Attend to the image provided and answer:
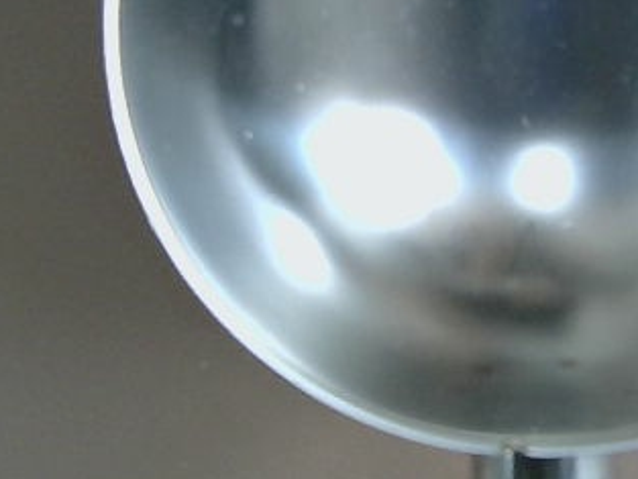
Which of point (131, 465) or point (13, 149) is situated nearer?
point (13, 149)

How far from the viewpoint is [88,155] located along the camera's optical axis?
0.17 m

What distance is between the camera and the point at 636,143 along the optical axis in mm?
125

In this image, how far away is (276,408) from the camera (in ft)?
0.61

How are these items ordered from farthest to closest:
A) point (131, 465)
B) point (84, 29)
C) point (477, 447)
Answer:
point (131, 465) > point (84, 29) > point (477, 447)

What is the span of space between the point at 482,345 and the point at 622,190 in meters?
0.03

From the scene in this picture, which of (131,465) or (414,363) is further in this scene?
(131,465)

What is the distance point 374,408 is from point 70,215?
8.2 centimetres

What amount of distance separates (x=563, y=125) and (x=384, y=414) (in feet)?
0.15

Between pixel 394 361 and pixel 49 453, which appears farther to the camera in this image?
pixel 49 453

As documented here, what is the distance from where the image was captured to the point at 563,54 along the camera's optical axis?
0.12m

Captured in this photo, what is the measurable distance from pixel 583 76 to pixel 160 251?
8.7 cm

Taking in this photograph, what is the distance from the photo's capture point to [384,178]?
0.423 feet

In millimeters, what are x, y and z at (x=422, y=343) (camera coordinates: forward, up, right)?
(125, -14, 14)

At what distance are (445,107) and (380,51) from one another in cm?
1.2

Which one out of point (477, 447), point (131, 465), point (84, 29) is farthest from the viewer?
point (131, 465)

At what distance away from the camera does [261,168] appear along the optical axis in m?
0.13

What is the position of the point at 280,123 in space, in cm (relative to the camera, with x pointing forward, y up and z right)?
(12.9, 1.6, -0.5)

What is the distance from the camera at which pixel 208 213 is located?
5.04 inches

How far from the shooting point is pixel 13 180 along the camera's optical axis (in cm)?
17.8

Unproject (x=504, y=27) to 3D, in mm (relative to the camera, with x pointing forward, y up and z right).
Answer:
(125, 29, 25)

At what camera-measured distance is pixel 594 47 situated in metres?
0.12

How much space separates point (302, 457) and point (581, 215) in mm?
88
